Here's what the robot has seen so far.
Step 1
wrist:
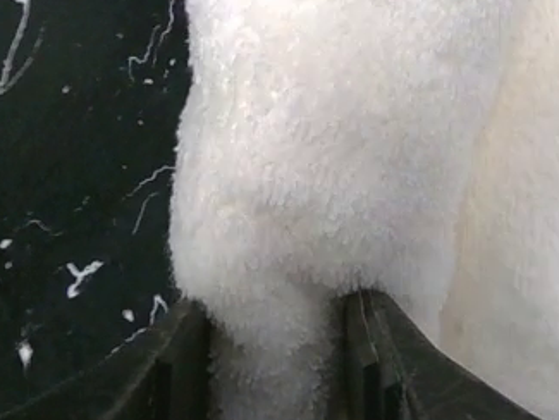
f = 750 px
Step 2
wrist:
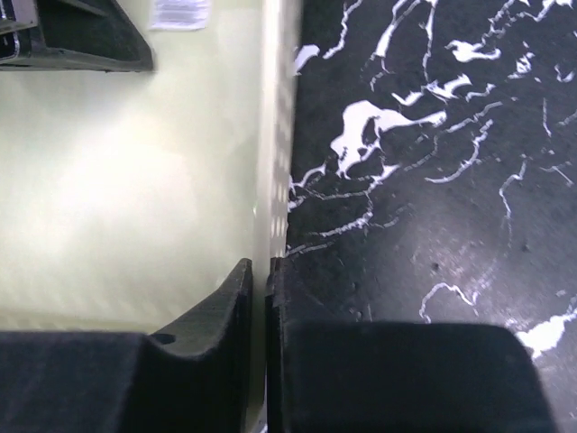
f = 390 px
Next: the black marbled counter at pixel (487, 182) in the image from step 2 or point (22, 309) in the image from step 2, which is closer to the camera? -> The black marbled counter at pixel (487, 182) in the image from step 2, it seems.
